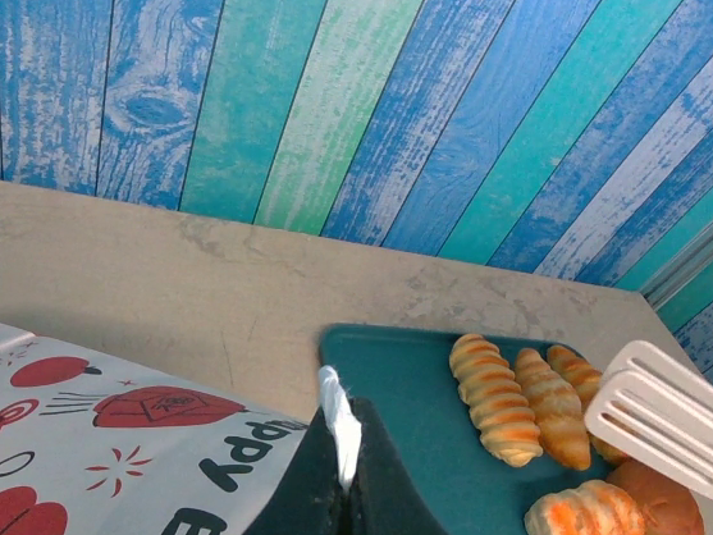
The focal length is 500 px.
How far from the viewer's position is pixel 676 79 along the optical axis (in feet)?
2.060

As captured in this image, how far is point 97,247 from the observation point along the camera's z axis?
0.507 meters

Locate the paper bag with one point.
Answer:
[85,457]

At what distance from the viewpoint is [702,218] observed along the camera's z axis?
0.828 metres

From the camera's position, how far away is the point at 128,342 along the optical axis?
17.58 inches

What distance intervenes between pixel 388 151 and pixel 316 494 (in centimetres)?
58.7

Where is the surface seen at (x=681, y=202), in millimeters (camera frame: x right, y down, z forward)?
(513, -102, 793)

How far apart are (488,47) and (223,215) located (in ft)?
1.227

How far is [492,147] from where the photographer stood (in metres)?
0.648

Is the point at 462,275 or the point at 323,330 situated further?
the point at 462,275

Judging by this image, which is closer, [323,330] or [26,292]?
[26,292]

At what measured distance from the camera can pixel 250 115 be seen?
550 millimetres

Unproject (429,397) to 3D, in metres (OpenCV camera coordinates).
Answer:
(0.076, 0.136, 0.532)

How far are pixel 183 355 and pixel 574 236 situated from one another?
0.622m

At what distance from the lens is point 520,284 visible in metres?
0.768

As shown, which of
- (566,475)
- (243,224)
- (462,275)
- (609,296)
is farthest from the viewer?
(609,296)

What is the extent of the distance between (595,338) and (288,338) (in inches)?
18.79

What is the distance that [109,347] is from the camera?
0.435 m
